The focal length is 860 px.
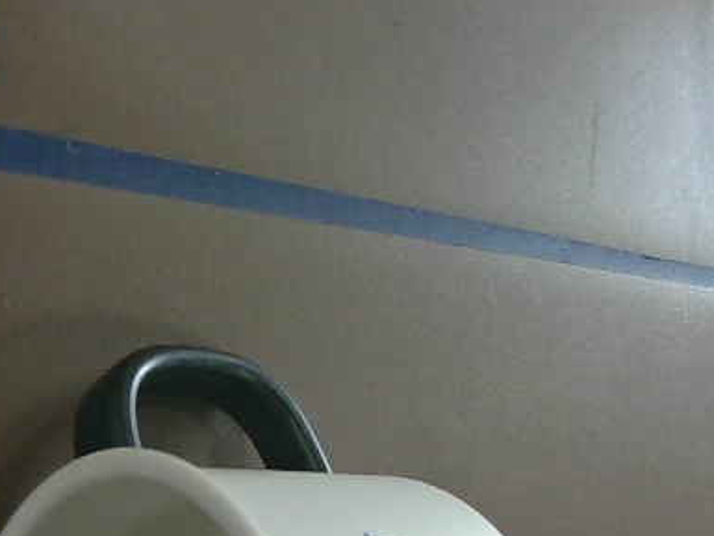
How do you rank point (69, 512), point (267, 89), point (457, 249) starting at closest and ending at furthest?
point (69, 512) → point (267, 89) → point (457, 249)

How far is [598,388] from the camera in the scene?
0.350m

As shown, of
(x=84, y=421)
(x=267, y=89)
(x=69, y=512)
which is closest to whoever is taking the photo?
(x=69, y=512)

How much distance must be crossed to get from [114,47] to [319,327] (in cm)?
9.5

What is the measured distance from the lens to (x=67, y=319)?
19.6 centimetres

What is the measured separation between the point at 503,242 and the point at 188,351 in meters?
0.144

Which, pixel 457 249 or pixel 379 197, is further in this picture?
pixel 457 249

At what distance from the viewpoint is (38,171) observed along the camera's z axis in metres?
0.193

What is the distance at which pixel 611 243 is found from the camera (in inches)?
14.35

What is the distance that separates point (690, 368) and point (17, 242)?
1.060 feet

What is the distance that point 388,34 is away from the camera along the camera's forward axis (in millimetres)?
277

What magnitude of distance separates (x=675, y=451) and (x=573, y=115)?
6.34 inches

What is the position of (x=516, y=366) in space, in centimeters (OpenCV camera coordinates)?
(5.8, 3.6, 31.3)

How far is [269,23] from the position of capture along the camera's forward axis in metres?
0.243

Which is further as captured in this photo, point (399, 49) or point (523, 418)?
point (523, 418)

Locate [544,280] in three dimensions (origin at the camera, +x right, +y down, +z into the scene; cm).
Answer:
(7.2, 0.5, 32.9)

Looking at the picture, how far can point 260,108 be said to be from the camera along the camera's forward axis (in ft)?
0.783

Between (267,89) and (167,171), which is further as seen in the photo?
(267,89)

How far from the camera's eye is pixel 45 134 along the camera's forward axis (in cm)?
19.5

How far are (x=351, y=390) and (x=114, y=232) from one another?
0.288ft

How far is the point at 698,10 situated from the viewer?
44.1 cm

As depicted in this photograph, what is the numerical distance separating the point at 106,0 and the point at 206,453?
11.5 centimetres

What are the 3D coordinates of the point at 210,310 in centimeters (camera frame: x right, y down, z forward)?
(-3.8, 1.1, 22.3)
